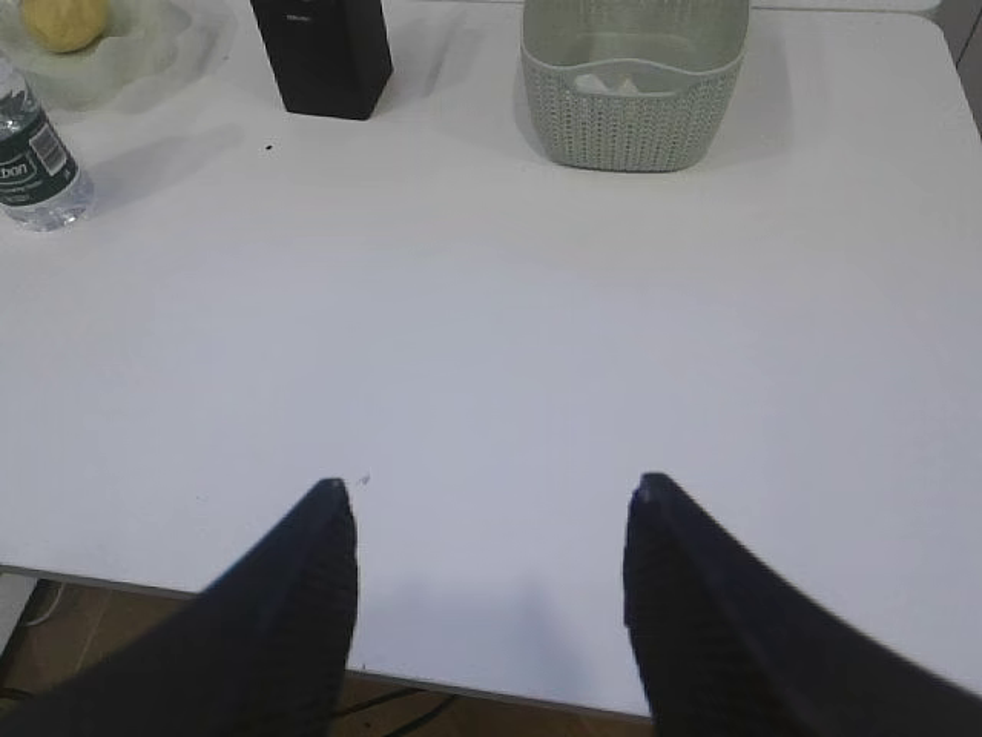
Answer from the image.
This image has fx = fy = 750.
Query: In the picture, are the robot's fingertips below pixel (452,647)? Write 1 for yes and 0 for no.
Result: 0
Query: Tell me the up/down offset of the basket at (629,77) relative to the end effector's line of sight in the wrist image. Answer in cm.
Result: 2.6 up
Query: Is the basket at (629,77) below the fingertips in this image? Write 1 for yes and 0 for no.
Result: 0
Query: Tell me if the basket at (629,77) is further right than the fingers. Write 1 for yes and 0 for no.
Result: 1
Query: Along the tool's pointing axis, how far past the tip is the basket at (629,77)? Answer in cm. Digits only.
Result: 40.7
